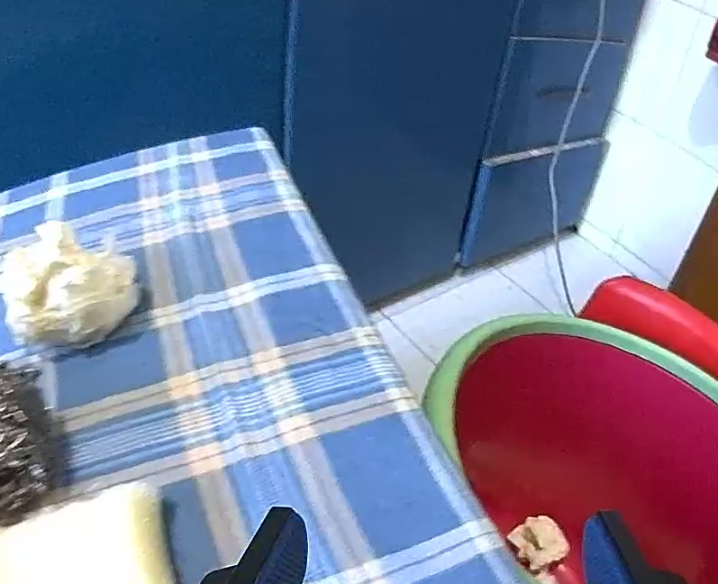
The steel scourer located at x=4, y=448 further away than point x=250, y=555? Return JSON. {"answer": true}
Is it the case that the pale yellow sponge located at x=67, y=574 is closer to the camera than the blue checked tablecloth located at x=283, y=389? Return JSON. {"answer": true}
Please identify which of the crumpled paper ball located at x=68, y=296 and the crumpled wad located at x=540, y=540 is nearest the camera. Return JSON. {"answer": "crumpled paper ball"}
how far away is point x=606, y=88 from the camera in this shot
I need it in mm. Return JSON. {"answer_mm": 1032}
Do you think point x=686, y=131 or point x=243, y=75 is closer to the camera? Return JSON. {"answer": "point x=243, y=75"}
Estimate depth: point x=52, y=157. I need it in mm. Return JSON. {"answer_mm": 530}
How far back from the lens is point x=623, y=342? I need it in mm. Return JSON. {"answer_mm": 371}
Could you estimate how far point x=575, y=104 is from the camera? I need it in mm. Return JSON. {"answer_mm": 1007}
